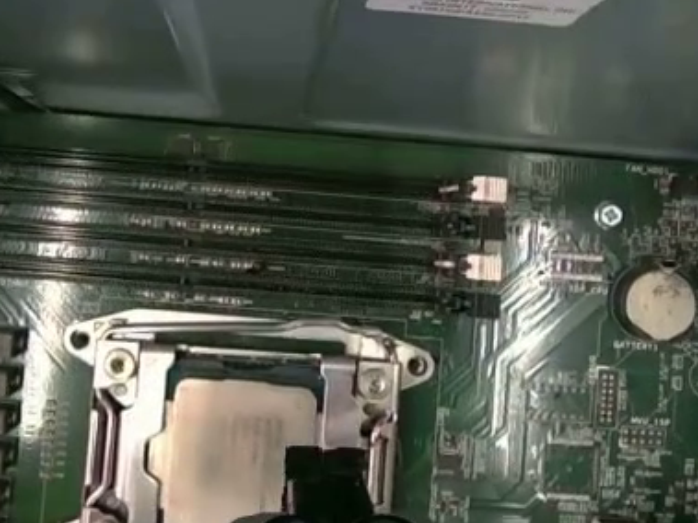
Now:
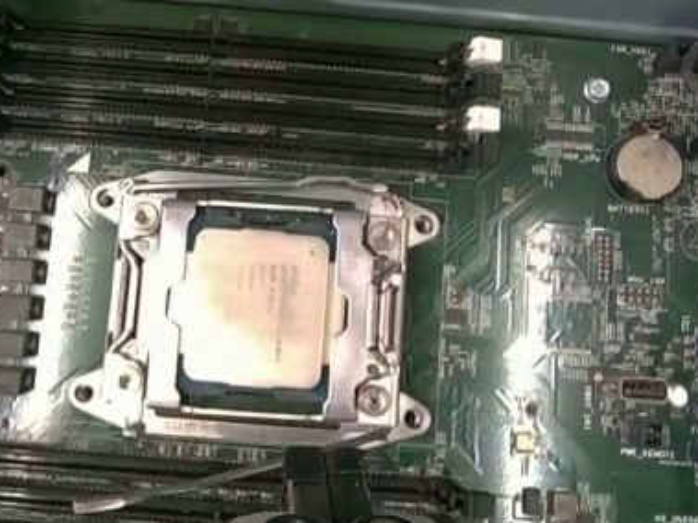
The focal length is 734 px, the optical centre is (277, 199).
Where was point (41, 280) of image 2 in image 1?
[14, 426]
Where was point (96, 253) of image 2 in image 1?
[72, 395]
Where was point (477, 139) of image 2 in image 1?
[477, 284]
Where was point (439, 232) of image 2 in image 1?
[433, 374]
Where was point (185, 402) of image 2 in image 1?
out of view
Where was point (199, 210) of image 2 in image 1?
[179, 355]
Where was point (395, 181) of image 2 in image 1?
[388, 318]
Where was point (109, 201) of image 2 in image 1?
[84, 341]
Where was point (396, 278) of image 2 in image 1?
[387, 428]
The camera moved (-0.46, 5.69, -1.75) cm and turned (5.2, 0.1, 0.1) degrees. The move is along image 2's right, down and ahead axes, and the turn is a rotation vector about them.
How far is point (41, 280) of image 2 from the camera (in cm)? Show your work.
Same point in image 1: (14, 426)
Lens distortion: small
Without the rotation = (14, 426) rotated by (-5.2, -0.1, -0.1) degrees = (4, 502)
Shift in y = 502 - 280 = 222 px
Pixels from centre = 502 - 199 = 303 px
Depth = (focal length · move down - pixels from centre · move ahead) / shift = (734 · 5.69 - 303 · (-1.75)) / 222 = (4176.46 - (-530.25)) / 222 = 4706.71 / 222 = 21.2 cm
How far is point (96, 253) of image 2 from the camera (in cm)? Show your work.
Same point in image 1: (72, 395)
Lens distortion: small
Without the rotation = (72, 395) rotated by (-5.2, -0.1, -0.1) degrees = (65, 469)
Shift in y = 469 - 253 = 216 px
Pixels from centre = 469 - 199 = 270 px
Depth = (focal length · move down - pixels from centre · move ahead) / shift = (734 · 5.69 - 270 · (-1.75)) / 216 = (4176.46 - (-472.5)) / 216 = 4648.96 / 216 = 21.5 cm
